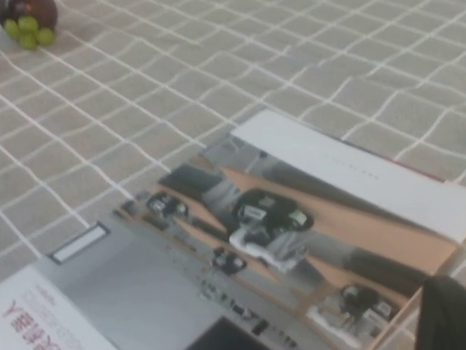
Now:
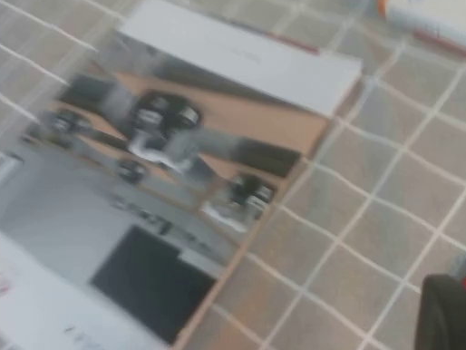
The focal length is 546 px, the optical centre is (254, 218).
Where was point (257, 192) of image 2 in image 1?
[375, 306]
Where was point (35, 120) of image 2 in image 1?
[131, 197]
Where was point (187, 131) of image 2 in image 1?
[295, 232]
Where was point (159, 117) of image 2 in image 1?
[265, 215]
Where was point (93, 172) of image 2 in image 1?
[185, 256]
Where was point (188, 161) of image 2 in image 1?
[293, 262]
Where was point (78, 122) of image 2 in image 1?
[177, 207]
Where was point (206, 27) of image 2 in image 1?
[321, 144]
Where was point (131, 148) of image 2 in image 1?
[231, 239]
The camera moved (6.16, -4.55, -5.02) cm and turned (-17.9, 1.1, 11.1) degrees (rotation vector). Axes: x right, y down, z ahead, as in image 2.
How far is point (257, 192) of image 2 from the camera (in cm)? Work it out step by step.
Match in image 1: (375, 306)
Lens distortion: small
With the camera's turn undone = (375, 306) rotated by (17.9, -1.1, -11.1) degrees = (363, 111)
Disparity in x = 363 - 257 = 106 px
Pixels from centre = 363 - 254 = 109 px
Depth = (focal length × move right - pixels from centre × move ahead) / disparity = (546 × 6.16 - 109 × (-5.02)) / 106 = (3363.36 - (-547.18)) / 106 = 3910.54 / 106 = 36.9 cm
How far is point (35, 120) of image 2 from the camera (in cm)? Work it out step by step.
Match in image 1: (131, 197)
Lens distortion: small
With the camera's turn undone = (131, 197) rotated by (17.9, -1.1, -11.1) degrees = (94, 46)
Disparity in y = 46 - 120 = -74 px
Pixels from centre = 46 - 218 = -172 px
Depth = (focal length × move down - pixels from centre × move ahead) / disparity = (546 × (-4.55) - (-172) × (-5.02)) / (-74) = (-2484.3 - 863.44) / (-74) = -3347.74 / (-74) = 45.2 cm
